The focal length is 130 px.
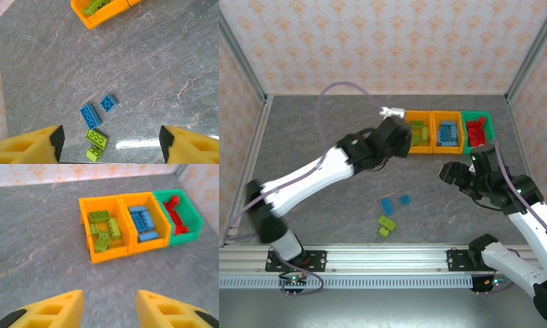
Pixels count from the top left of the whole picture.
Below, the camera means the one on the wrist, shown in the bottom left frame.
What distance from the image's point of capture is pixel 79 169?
50.7cm

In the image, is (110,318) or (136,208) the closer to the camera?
(110,318)

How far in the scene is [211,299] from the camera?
39.5 cm

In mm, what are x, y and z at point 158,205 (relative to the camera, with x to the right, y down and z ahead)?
(159, -129, 419)

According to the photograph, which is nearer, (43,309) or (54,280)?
(43,309)

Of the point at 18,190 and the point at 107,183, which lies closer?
the point at 18,190

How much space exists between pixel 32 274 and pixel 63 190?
0.310 metres

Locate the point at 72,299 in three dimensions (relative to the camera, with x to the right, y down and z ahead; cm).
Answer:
(-2.0, 3.0, 7.4)

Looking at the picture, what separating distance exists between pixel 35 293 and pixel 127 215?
312 millimetres

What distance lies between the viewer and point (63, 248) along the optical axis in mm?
391

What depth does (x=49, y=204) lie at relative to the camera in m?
0.450

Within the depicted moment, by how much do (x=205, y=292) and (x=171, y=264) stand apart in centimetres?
12.5

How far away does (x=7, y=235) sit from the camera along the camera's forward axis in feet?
1.246

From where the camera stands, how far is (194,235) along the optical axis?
0.438 metres

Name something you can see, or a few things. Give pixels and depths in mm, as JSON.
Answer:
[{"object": "green bin", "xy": [187, 237], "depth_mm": 432}]

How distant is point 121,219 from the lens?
39.4 cm

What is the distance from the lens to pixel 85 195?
493mm

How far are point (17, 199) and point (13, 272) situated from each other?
0.816 feet
